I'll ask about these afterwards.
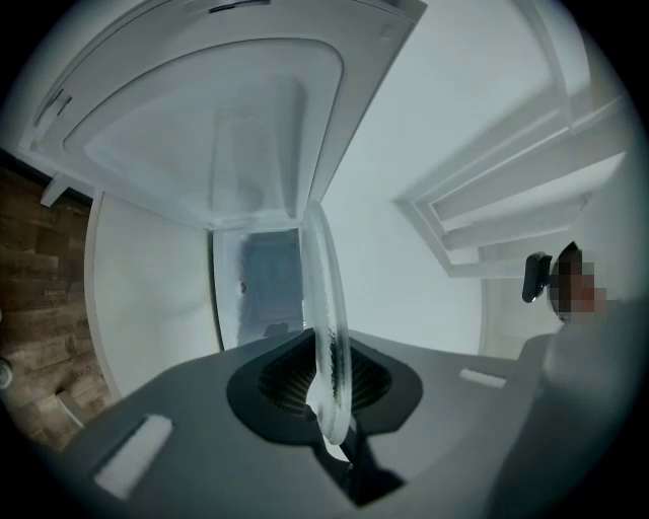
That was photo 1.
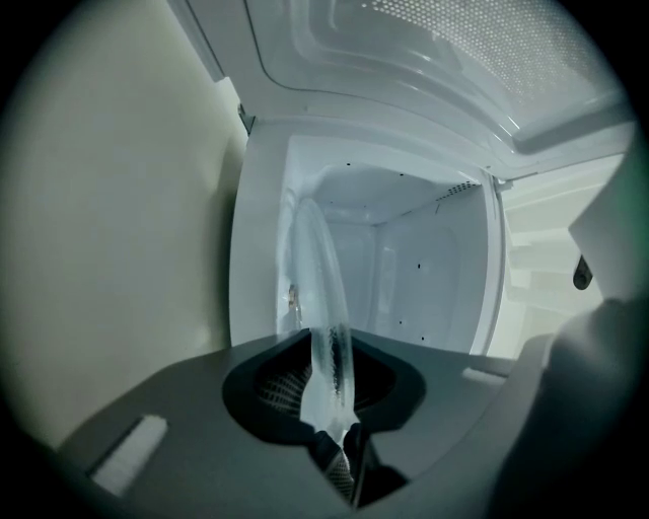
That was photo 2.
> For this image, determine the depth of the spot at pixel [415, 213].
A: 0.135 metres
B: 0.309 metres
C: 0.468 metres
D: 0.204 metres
D: 0.204 metres
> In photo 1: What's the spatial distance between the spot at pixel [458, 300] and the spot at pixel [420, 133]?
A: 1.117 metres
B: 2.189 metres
A: 1.117 metres
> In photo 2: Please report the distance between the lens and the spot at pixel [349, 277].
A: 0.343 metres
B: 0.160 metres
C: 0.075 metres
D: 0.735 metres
A: 0.343 metres
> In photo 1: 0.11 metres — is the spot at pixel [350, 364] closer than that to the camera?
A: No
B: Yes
B: Yes
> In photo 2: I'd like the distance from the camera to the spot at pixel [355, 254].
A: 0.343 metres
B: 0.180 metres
A: 0.343 metres
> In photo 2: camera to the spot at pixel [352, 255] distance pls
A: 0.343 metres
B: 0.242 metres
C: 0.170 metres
A: 0.343 metres
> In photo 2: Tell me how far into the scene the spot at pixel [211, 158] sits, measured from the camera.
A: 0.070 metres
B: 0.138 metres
A: 0.070 metres
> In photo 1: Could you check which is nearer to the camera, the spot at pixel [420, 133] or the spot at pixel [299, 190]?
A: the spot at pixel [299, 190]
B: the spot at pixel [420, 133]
A: the spot at pixel [299, 190]
